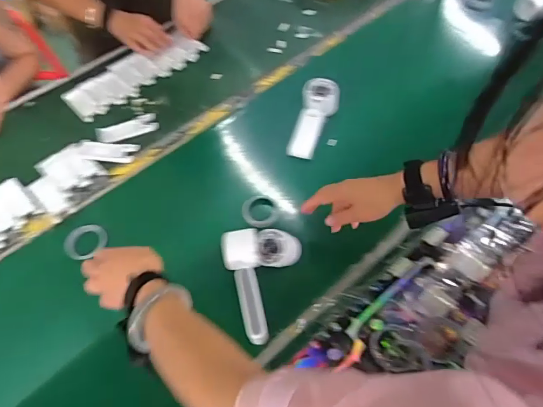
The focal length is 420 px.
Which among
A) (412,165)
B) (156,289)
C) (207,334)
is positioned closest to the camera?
(207,334)

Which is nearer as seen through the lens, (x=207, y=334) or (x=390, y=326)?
(x=207, y=334)

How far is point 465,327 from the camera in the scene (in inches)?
22.78

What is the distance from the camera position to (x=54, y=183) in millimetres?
752

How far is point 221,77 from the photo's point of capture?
0.900 meters

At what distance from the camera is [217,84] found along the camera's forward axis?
0.892 metres

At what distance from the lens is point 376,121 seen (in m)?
0.849

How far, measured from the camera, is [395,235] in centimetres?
65.5

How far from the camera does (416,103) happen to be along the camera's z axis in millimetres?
893

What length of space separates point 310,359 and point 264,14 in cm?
77.2

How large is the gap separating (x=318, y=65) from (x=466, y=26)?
1.248 feet

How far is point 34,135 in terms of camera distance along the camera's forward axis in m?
0.783

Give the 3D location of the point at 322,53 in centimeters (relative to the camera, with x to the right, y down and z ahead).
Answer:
(11.2, -33.2, 93.1)

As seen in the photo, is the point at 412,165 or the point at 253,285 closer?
the point at 412,165

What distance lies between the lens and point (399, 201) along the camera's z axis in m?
0.550

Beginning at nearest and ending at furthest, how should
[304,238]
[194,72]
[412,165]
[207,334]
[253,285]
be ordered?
[207,334], [412,165], [253,285], [304,238], [194,72]

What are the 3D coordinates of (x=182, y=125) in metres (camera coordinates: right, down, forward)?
(-0.173, -0.153, 0.826)

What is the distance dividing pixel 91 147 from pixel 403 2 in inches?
30.90

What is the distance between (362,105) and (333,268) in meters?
0.366

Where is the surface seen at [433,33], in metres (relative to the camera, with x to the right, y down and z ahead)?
(0.380, -0.398, 0.988)

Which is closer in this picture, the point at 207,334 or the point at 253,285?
the point at 207,334

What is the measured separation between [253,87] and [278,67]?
2.93 inches

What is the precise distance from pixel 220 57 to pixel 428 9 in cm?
51.0
